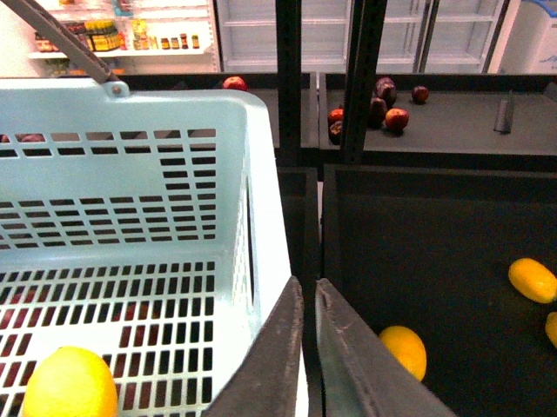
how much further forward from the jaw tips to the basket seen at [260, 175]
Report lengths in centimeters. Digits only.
13.9
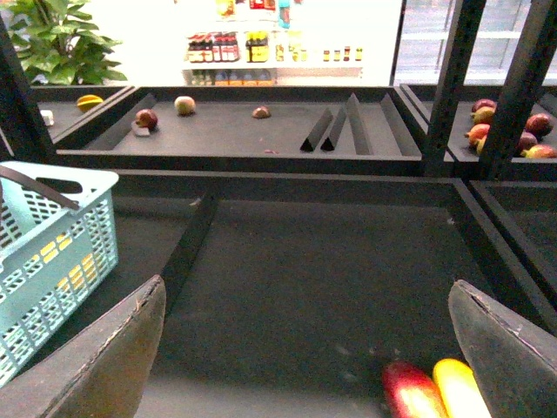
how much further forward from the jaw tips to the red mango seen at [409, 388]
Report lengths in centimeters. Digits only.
18.6
